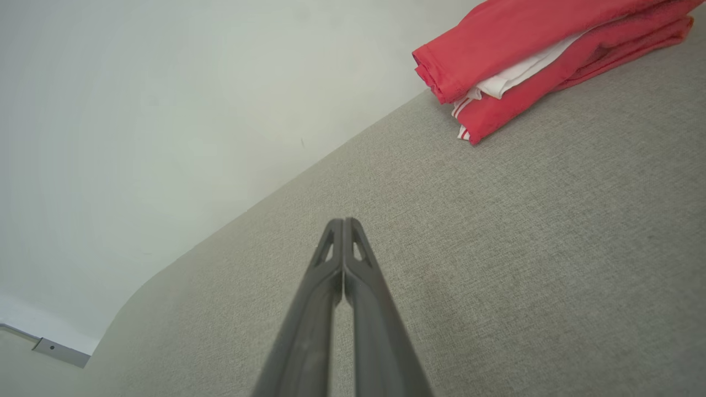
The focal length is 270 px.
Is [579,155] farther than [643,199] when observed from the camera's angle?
Yes

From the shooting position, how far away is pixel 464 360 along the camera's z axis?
0.148 metres

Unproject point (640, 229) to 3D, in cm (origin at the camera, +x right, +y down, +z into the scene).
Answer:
(15.2, 0.6, 13.8)

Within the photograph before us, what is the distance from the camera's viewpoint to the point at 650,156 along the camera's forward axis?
157mm

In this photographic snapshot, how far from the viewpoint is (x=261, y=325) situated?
24.5cm

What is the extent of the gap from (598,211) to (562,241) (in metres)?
0.028

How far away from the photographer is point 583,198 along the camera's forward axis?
0.538 feet

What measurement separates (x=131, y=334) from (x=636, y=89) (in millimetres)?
656

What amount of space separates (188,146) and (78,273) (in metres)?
0.615

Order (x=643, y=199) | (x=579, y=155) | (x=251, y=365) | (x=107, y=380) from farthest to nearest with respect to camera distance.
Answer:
1. (x=107, y=380)
2. (x=251, y=365)
3. (x=579, y=155)
4. (x=643, y=199)

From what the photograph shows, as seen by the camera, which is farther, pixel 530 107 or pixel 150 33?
pixel 150 33

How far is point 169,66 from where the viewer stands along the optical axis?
508 millimetres

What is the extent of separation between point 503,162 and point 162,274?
627 millimetres

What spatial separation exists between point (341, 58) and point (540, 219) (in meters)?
0.488

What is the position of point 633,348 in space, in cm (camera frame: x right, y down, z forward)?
(12.5, 5.8, 11.5)

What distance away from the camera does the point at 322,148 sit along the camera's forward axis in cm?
61.8

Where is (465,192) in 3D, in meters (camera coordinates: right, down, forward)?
(0.089, -0.021, 0.216)

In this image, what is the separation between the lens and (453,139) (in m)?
0.268

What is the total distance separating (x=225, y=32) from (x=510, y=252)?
0.581 meters

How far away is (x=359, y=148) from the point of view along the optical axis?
392mm

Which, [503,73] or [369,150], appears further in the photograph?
[369,150]

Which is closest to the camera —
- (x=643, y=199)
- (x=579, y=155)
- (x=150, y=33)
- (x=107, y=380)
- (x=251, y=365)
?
(x=643, y=199)

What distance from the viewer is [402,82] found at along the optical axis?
1.806 feet
